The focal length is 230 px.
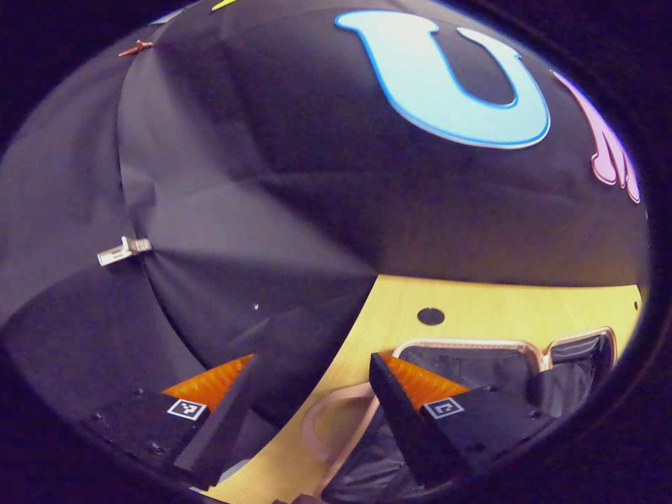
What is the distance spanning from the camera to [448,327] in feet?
1.17

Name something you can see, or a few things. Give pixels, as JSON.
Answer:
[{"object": "little pale clip", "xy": [124, 250]}]

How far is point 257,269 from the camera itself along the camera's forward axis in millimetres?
391

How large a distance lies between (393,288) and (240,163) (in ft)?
1.37

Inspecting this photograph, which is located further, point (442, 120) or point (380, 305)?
point (380, 305)

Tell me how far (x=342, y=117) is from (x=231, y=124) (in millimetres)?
195

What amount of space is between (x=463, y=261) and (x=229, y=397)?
1.526ft

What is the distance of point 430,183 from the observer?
0.32m

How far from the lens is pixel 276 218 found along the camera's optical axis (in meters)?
0.39

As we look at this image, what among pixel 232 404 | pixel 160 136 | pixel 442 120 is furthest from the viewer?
pixel 160 136

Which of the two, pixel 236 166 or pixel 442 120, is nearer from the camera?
pixel 442 120

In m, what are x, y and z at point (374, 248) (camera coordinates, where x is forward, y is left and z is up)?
(0.449, -0.079, 0.007)

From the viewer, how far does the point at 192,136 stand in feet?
1.03

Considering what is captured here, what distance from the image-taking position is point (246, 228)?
37.4cm

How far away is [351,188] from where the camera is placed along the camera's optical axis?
1.196 ft

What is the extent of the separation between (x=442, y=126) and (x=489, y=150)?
8.8 centimetres

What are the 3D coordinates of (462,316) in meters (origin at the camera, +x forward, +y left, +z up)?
(0.376, -0.252, -0.140)

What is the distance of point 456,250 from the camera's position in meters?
0.40
